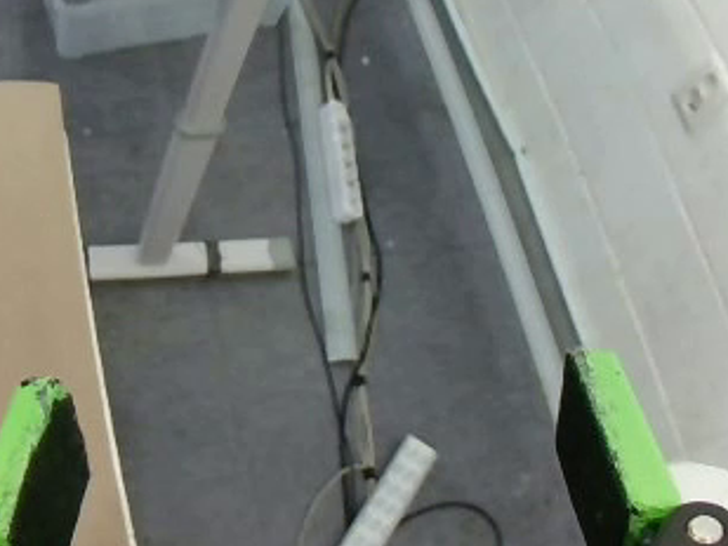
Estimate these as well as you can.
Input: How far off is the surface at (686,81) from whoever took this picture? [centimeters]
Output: The surface at (686,81) sits about 130.4 cm away.
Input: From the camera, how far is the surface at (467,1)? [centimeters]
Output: I'd estimate 183.6 cm.
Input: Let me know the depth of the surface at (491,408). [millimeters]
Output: Around 1565 mm.
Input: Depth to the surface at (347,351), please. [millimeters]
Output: I'd say 1508 mm.
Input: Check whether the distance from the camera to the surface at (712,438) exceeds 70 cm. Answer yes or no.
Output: Yes
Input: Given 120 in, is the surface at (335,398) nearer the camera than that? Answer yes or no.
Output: Yes
